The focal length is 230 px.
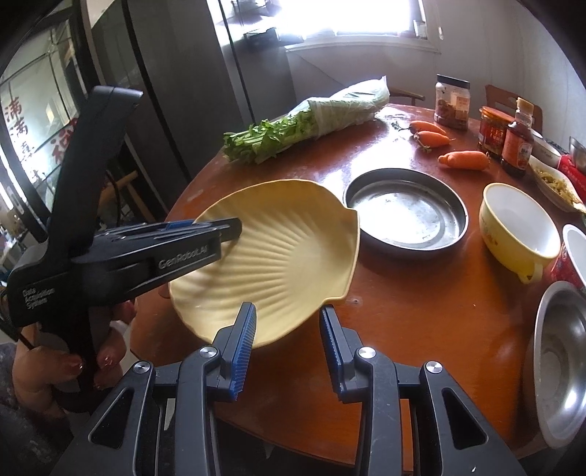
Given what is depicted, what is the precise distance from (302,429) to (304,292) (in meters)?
0.096

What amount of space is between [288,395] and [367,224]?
0.177m

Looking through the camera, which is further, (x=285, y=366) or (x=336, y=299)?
(x=285, y=366)

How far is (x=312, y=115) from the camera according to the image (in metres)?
0.346

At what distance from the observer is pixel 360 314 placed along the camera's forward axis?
0.163 metres

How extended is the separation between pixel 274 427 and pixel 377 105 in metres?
0.561

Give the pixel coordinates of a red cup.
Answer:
(571, 256)

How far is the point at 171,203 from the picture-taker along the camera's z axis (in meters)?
1.448

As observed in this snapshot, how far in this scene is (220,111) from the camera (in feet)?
2.580

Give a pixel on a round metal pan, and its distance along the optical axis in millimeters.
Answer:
[407,208], 229 millimeters

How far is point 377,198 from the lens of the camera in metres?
0.248

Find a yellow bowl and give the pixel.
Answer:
[516,227]

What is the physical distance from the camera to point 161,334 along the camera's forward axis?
7.05 inches

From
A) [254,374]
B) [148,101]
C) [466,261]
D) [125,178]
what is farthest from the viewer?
[148,101]

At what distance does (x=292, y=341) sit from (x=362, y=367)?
0.306 feet

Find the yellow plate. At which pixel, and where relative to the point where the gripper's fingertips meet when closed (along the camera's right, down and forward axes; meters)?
(278, 249), offset (-0.010, -0.037, 0.051)

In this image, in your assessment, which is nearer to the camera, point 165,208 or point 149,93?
point 149,93

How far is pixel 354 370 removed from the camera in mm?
73

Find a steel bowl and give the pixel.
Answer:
(560, 362)

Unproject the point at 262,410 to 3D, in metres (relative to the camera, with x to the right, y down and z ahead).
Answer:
(-0.019, 0.110, 0.127)

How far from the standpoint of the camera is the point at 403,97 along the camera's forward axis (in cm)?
95.2

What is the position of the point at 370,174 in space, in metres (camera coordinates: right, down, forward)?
(0.098, -0.092, 0.249)
